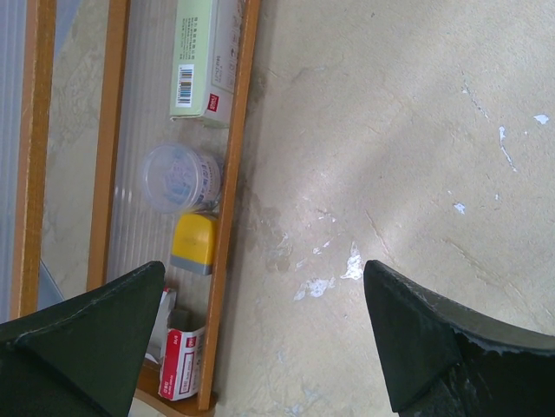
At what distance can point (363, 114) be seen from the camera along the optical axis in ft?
0.846

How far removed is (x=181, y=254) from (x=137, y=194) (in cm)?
10.9

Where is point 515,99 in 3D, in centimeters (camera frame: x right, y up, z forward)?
(15.0, 7.2, 21.4)

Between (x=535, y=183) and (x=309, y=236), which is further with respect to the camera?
(x=309, y=236)

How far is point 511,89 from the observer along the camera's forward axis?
21.5cm

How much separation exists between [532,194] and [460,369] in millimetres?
192

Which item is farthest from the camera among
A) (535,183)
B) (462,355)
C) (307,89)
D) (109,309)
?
(307,89)

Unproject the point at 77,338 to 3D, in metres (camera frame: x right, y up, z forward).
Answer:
(-0.051, -0.032, 0.083)

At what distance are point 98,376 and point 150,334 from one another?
0.124ft

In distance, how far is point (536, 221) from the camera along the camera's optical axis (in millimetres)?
211

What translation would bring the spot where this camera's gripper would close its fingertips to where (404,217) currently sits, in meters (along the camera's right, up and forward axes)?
(0.098, 0.020, 0.099)

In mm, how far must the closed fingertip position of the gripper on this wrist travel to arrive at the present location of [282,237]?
145

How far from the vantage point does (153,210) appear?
14.33 inches

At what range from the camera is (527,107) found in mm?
211

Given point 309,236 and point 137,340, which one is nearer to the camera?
point 137,340

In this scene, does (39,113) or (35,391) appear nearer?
(35,391)

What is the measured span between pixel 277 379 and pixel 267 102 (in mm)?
245

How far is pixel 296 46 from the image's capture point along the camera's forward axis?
281mm

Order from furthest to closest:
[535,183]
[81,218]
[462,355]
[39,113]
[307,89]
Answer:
[81,218] > [307,89] > [535,183] > [39,113] > [462,355]

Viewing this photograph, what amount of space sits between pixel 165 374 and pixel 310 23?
13.07 inches

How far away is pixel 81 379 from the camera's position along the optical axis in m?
0.085

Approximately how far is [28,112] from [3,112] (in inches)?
1.67

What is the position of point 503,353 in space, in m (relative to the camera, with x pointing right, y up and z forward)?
(0.037, -0.024, 0.056)

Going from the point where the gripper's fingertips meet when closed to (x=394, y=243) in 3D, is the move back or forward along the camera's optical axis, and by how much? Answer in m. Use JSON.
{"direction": "forward", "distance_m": 0.103}

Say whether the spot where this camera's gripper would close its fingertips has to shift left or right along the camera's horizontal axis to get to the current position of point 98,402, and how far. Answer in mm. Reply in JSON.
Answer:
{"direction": "left", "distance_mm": 43}

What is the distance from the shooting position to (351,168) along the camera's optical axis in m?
0.264

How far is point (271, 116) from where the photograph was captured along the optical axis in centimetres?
29.4
